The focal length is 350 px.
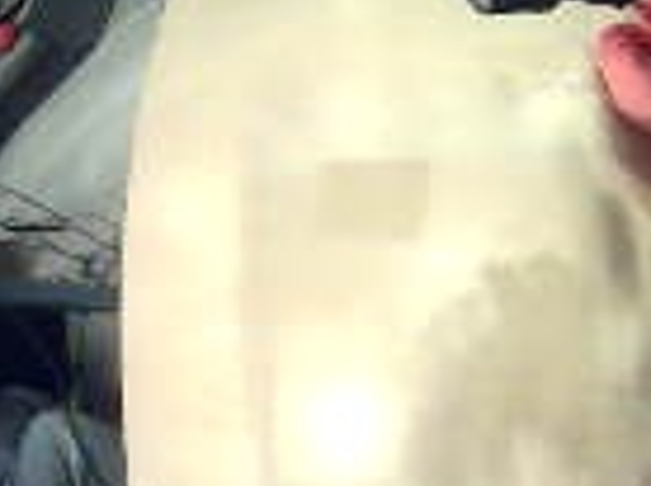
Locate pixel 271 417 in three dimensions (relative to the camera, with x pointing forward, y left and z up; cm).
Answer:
(19.9, 3.4, -10.5)

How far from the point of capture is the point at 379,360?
0.186m

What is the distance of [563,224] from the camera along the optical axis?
0.175 meters

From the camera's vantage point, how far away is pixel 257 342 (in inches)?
8.58

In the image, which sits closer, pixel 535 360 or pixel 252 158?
pixel 535 360

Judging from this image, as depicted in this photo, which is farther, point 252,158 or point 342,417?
point 252,158

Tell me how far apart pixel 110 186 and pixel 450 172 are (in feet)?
6.119

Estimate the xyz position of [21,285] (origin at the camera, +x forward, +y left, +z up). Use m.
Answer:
(0.782, 0.802, -0.023)

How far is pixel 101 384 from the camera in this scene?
1342mm

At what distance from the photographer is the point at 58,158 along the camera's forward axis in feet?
6.809

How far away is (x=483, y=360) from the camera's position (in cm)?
16.7

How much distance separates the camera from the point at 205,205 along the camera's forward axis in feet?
0.881

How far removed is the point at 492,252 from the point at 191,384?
212 millimetres

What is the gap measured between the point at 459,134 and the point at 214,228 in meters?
0.167

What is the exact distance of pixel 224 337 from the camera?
0.229m

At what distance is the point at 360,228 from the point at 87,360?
174.1cm

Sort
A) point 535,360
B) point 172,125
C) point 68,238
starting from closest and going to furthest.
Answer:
1. point 535,360
2. point 172,125
3. point 68,238

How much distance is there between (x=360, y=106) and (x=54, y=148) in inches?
106.55

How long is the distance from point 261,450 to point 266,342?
71 mm

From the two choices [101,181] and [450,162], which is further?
[101,181]

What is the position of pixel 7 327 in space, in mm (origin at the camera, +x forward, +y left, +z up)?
(1310, 1507, -224)

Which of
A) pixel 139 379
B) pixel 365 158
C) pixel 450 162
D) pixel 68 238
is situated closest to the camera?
pixel 450 162

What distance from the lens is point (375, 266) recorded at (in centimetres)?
20.4
